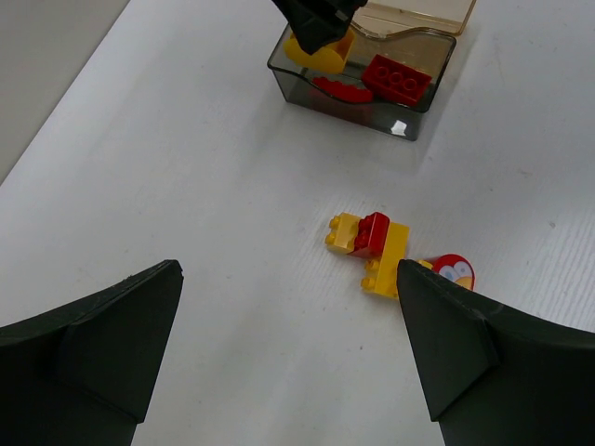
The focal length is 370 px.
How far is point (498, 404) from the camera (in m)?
0.074
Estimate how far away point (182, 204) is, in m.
0.399
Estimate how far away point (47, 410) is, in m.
0.074
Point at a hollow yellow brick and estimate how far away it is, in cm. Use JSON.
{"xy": [378, 281], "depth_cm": 30.6}
